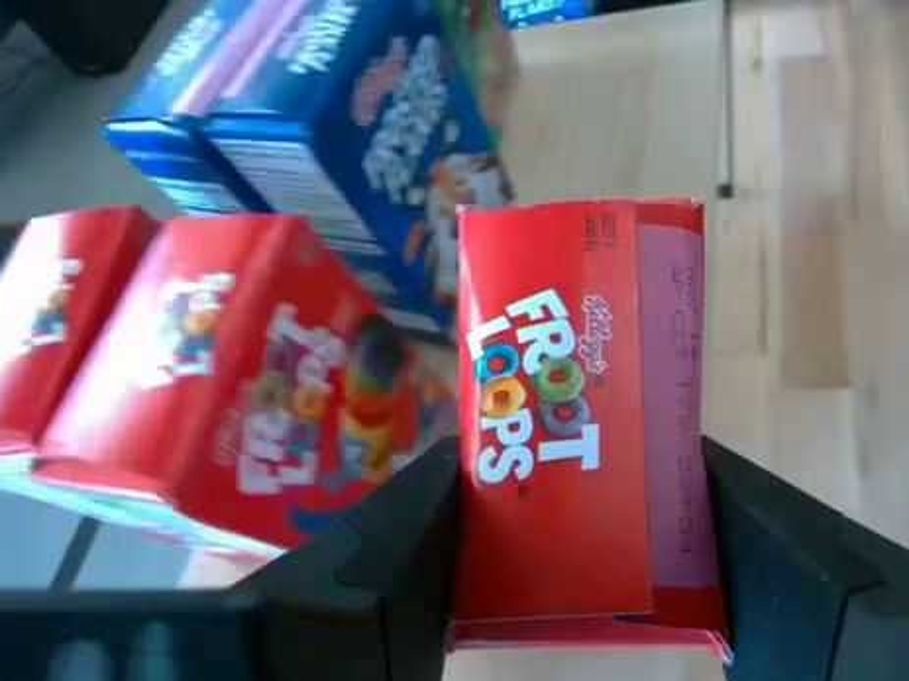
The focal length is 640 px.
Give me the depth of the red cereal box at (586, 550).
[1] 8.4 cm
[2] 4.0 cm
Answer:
1
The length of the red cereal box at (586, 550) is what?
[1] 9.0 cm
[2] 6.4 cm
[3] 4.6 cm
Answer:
2
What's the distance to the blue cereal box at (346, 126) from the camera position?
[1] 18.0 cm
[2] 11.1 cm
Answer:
1
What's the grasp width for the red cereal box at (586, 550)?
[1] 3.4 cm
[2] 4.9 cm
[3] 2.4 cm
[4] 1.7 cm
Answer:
1
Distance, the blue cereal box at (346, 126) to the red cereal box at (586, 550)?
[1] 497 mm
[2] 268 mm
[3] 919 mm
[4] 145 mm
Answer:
4
